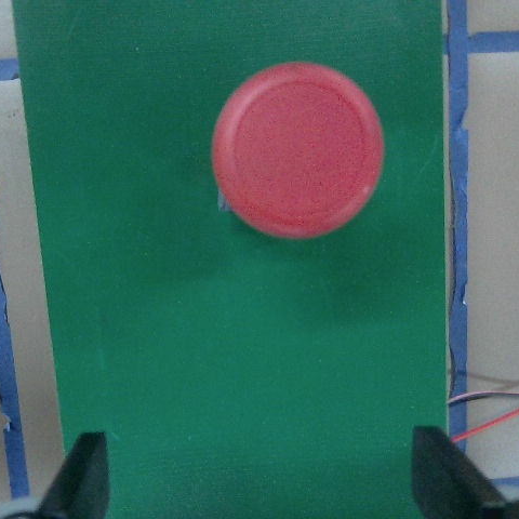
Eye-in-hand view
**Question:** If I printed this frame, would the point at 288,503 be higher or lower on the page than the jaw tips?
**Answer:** Lower.

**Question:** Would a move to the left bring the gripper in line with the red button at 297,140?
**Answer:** No.

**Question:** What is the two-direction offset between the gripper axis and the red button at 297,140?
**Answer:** 1.3 cm right; 9.5 cm up.

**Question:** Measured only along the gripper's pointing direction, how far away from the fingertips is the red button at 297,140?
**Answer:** Roughly 1.0 cm.

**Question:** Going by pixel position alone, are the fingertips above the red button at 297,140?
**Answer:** No.

